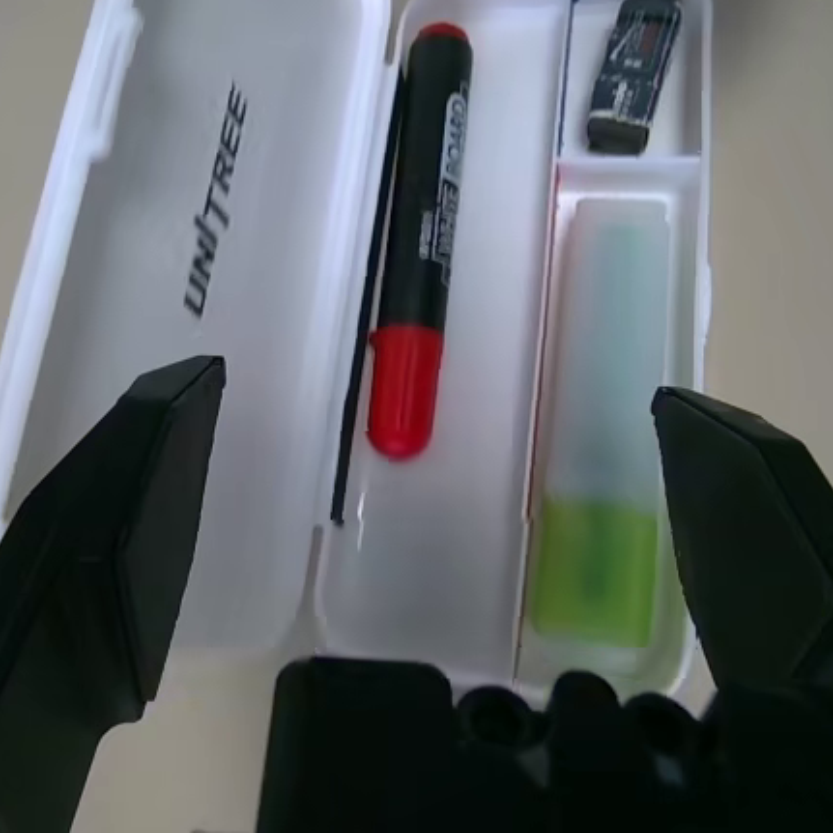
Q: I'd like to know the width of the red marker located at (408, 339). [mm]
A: 17 millimetres
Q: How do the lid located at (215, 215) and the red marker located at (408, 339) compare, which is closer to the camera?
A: the lid
